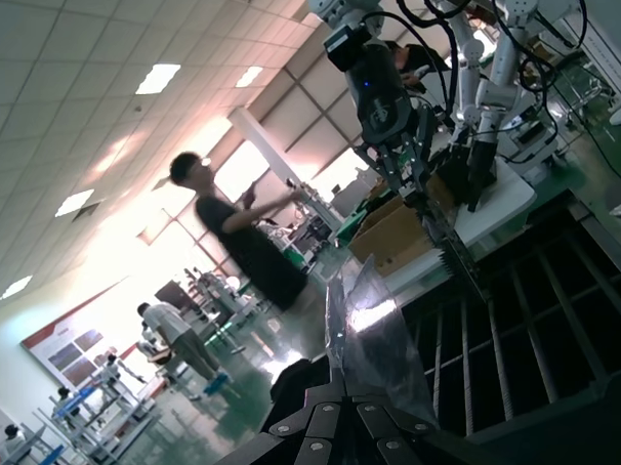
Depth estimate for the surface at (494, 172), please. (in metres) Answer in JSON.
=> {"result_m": 1.36}
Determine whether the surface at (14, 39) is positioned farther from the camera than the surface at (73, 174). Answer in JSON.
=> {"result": false}
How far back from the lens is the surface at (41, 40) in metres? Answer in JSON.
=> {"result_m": 3.51}
